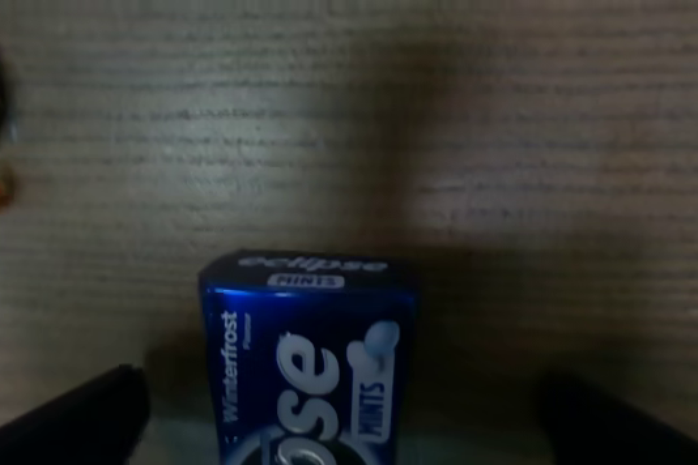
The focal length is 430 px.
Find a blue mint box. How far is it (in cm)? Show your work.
Pixel: (310, 346)
Edge pixels: (209, 360), (408, 360)
Size in pixels = 408 - 209 = 199 px
Physical size ≈ 3.6 cm
Depth = focal length * physical size / size in pixels = 430 * 3.6 / 199 = 7.8 cm
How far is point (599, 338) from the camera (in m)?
0.09
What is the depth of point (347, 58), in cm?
8.5
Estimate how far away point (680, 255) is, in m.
0.09
